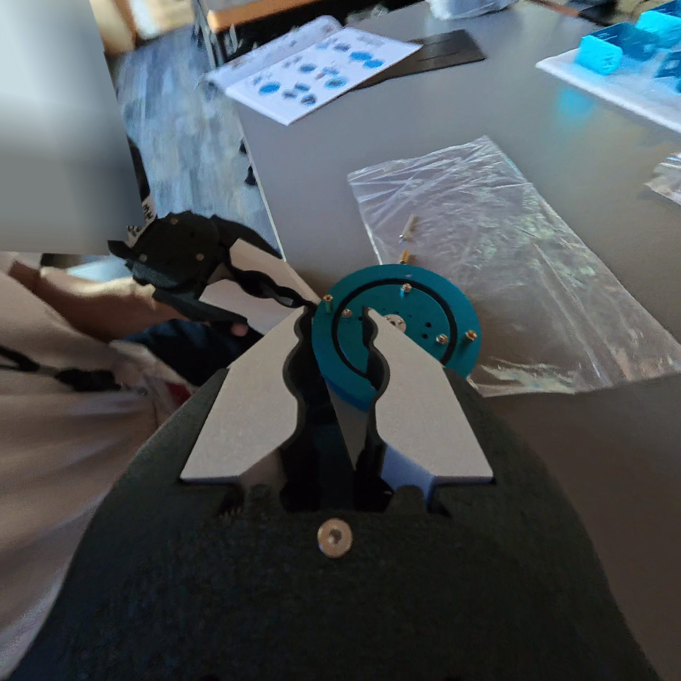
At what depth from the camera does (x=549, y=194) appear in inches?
11.24

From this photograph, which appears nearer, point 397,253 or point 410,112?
point 397,253

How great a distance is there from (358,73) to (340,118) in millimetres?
134

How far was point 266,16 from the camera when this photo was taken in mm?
865

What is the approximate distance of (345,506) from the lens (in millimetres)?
183

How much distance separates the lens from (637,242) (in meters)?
0.245

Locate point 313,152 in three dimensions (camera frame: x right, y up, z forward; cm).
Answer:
(-3.6, 25.2, 38.3)

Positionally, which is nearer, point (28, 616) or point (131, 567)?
point (131, 567)

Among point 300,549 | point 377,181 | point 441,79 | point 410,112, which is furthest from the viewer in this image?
point 441,79

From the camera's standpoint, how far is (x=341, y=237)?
0.981ft

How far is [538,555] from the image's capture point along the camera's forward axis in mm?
51

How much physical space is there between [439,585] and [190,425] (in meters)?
0.065

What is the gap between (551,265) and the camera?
0.246 metres

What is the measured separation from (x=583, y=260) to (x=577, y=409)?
0.135 metres

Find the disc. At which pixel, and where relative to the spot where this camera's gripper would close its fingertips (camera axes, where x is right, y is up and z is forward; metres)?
(460, 313), offset (0.086, 0.004, 0.049)

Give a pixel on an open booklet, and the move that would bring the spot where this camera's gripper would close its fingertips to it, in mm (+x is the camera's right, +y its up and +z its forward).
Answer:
(313,70), offset (-48, 460, 350)

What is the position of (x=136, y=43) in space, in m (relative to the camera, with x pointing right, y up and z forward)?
(-2.398, 3.499, 3.362)

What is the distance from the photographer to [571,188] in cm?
28.6

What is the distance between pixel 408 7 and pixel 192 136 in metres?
2.090
